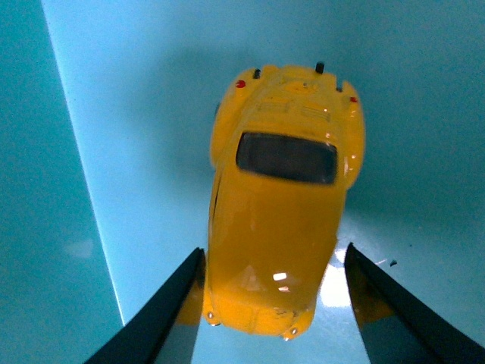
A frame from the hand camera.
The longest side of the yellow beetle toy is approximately 90 millimeters.
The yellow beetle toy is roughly 37 millimeters across.
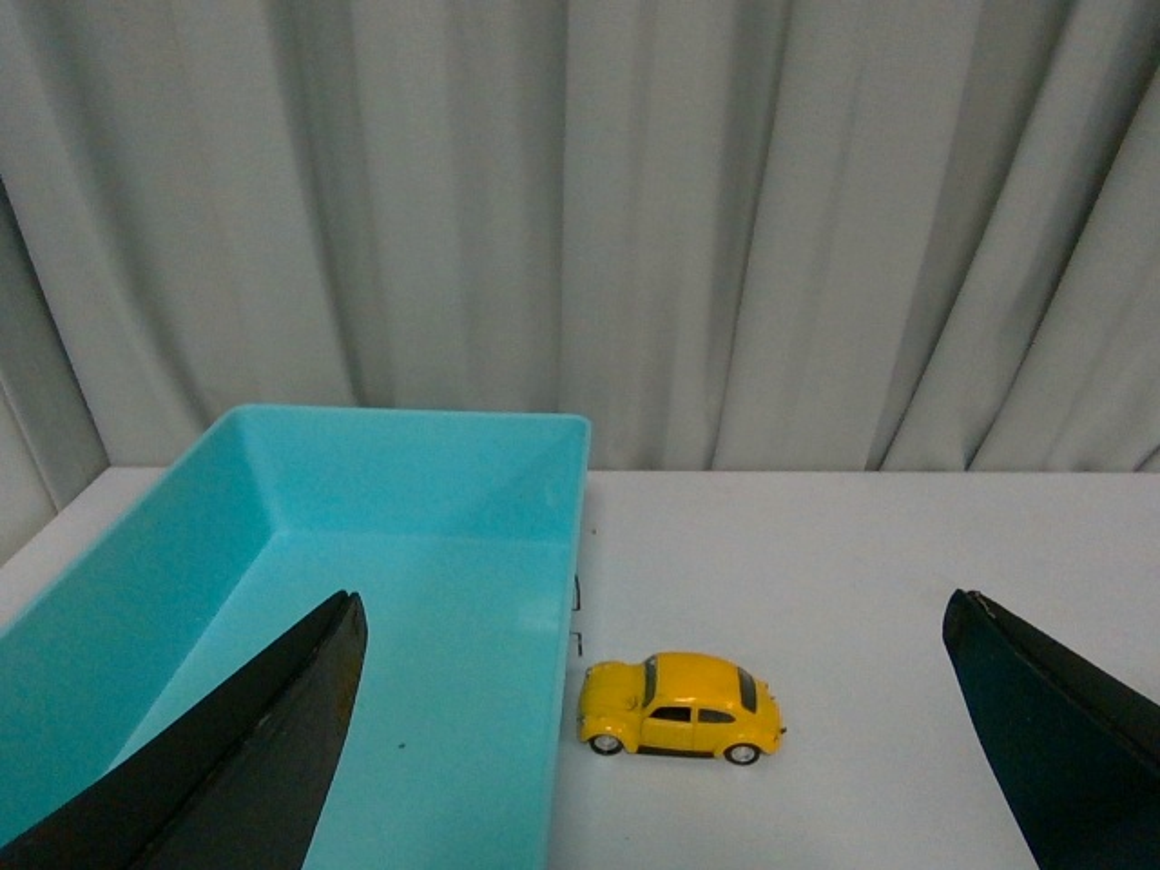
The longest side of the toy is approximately 104 millimeters.
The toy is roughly 51 millimeters across.
